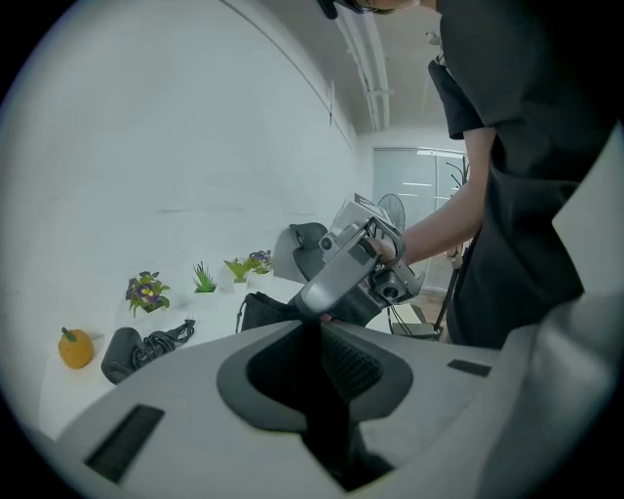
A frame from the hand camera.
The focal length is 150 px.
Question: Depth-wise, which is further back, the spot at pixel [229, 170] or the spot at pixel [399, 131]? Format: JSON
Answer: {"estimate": "spot at pixel [399, 131]"}

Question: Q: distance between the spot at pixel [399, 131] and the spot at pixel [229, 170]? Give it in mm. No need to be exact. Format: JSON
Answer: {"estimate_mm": 2963}

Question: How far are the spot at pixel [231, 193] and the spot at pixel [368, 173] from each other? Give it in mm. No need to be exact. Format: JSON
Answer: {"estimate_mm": 2515}

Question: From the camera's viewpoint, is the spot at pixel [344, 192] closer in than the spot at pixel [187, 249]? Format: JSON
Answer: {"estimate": false}

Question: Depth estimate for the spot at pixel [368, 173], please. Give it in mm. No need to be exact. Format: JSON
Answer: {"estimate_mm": 2343}

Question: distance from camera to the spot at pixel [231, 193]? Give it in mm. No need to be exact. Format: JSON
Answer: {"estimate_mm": 520}

